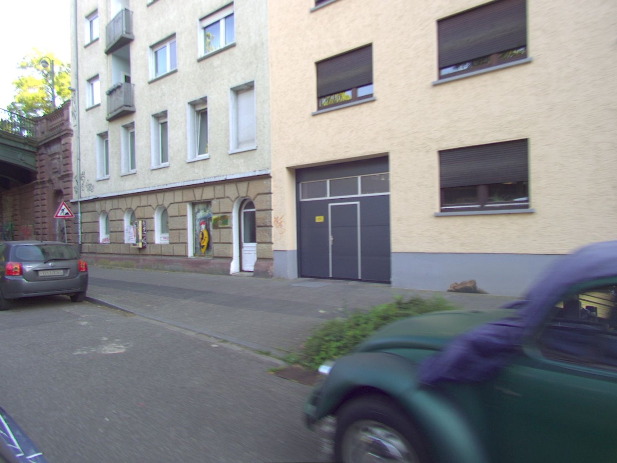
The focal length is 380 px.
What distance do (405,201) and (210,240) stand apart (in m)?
7.13

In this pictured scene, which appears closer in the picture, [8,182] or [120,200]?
[120,200]

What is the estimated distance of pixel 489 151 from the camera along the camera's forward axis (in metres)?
7.63

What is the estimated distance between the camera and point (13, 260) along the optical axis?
8.02 metres

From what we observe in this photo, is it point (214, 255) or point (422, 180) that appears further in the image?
point (214, 255)

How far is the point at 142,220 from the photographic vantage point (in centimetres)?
1511

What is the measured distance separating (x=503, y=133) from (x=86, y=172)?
1758 cm

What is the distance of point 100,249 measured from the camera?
17122 mm

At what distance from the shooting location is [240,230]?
486 inches

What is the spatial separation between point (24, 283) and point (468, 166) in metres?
9.49

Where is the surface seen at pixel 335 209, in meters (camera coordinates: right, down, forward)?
(0.73, -0.58, 10.35)

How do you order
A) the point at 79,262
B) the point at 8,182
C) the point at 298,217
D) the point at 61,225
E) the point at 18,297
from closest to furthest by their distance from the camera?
the point at 18,297
the point at 79,262
the point at 298,217
the point at 61,225
the point at 8,182

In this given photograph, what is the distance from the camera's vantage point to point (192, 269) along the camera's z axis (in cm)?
1305

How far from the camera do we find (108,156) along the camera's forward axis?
16.6 metres

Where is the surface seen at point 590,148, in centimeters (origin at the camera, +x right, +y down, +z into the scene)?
(486, -138, 662)

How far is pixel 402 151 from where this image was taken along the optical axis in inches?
341

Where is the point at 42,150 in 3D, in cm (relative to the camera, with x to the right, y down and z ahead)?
(-1453, -430, 2100)

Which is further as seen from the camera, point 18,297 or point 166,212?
point 166,212

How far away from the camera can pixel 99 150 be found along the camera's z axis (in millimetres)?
17412

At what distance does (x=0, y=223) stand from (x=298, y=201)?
85.8ft

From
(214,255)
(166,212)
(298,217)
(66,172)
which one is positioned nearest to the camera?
(298,217)

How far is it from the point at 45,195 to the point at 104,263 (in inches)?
303

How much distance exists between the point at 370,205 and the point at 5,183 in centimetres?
2930
